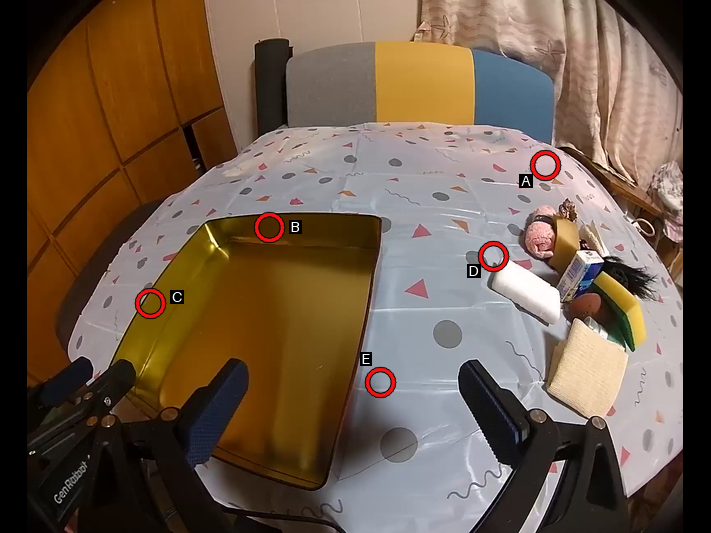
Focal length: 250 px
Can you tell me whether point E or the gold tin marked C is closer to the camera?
point E
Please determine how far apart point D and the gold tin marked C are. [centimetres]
about 46.4 cm
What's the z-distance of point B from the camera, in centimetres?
about 33.4 cm
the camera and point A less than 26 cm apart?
no
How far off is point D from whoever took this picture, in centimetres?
about 30.7 cm
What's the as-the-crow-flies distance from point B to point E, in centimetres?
about 25.1 cm
